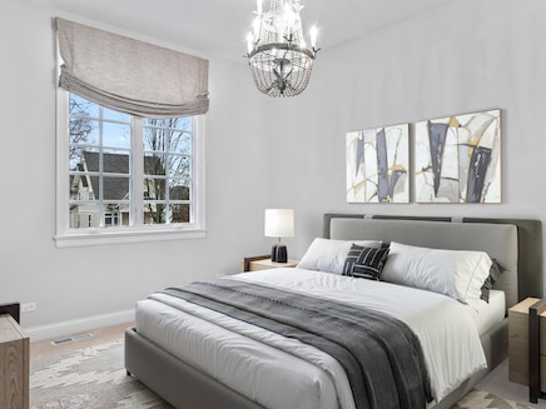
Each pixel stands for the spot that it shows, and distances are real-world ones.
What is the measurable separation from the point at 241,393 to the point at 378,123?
297cm

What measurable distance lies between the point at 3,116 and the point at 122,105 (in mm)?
949

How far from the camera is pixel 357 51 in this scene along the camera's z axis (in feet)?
14.1

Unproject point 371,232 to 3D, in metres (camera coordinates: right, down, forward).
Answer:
(0.93, 0.26, 3.90)

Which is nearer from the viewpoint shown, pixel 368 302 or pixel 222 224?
pixel 368 302

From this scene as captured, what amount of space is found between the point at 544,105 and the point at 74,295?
4238 millimetres

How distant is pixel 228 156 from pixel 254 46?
275 cm

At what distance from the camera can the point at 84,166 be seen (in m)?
4.13

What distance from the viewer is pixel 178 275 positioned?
467 centimetres

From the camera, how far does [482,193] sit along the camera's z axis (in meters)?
3.27

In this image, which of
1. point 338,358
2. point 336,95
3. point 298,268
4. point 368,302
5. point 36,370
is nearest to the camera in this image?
point 338,358

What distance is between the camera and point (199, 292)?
9.47 ft

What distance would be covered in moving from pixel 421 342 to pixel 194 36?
12.0ft

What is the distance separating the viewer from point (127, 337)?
2.89 meters

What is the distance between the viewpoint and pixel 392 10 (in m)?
3.68

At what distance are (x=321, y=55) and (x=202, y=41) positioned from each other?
1.30 metres

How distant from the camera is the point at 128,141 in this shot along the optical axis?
4.39 m

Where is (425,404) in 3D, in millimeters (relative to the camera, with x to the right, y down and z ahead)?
(732, 961, 1981)

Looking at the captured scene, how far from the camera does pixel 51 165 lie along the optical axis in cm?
387

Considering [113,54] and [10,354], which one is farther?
[113,54]

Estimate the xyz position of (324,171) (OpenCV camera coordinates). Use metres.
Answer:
(0.59, -0.36, 4.66)

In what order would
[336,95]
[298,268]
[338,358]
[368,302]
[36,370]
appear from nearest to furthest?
[338,358], [368,302], [36,370], [298,268], [336,95]

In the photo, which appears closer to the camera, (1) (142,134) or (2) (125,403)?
(2) (125,403)
